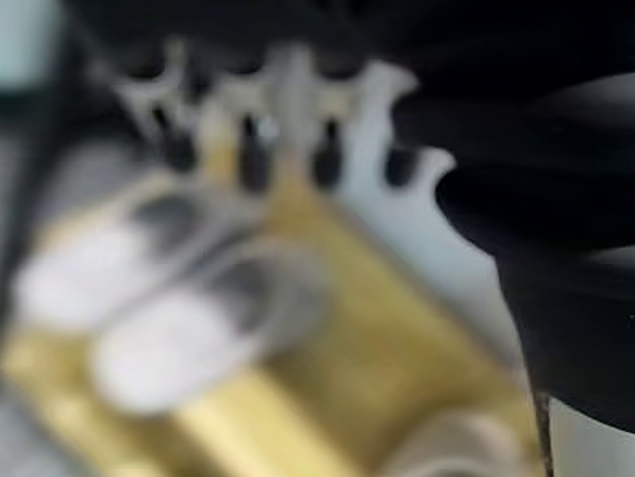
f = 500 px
**Question:** how far the point at (634, 172) from the point at (615, 378)
Measure in centimetres. Tell me briefly.
**Answer:** 4.0 centimetres or so.

**Question:** Please report the distance between the lens and the point at (229, 440). Measure in centimetres. Tell me briefly.
**Answer:** Roughly 39.5 centimetres from the viewpoint.

**Question:** Judge whether the point at (471, 130) lies more than 15 centimetres away from the camera. (Y/N)
**Answer:** N

**Question:** Give me the range from the camera to the point at (344, 15). Measure in centimetres. Answer in a sentence.
**Answer:** The point at (344, 15) sits about 7.8 centimetres away.

**Question:** Looking at this photo, would you say the point at (634, 172) is nearer to the camera than the point at (615, 378)? (Y/N)
**Answer:** Y

**Question:** What's the distance to the point at (551, 116) from the camera position, in centimetres? Answer in a sentence.
**Answer:** It's 6.4 centimetres away.

**Question:** Work out how far the point at (411, 109) is from the point at (471, 130). Measure in centimetres. Answer in a sentence.
**Answer:** I get 1.2 centimetres.

**Question:** Tell me how far it is between the point at (229, 440) and the point at (551, 116). Measure in centimetres. Tell me briefly.
**Answer:** About 39.0 centimetres apart.

